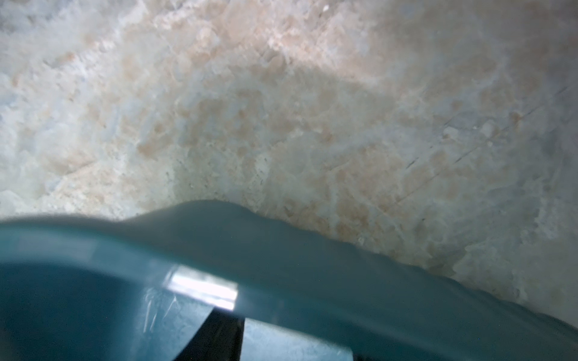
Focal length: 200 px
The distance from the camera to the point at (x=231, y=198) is 9.2 centimeters.
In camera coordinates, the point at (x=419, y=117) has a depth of 8.6 centimeters.
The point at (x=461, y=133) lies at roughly 8.7 centimeters from the camera.
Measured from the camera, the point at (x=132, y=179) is 9.2 centimeters away.
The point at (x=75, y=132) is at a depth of 8.8 centimeters.
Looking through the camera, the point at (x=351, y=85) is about 8.4 centimeters away.
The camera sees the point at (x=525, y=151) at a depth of 8.8 centimeters.
